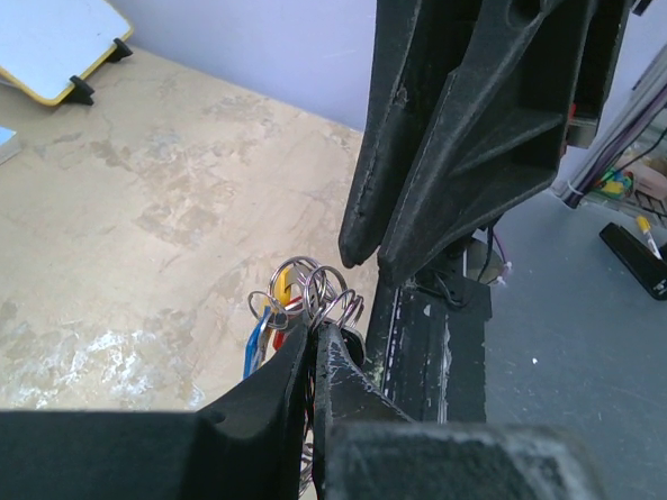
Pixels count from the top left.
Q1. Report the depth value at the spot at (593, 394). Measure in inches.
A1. 20.1 inches

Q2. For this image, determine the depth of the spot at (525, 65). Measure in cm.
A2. 13.2 centimetres

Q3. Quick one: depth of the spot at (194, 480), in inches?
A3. 1.3 inches

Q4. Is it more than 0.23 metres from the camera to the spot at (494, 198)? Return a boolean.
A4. false

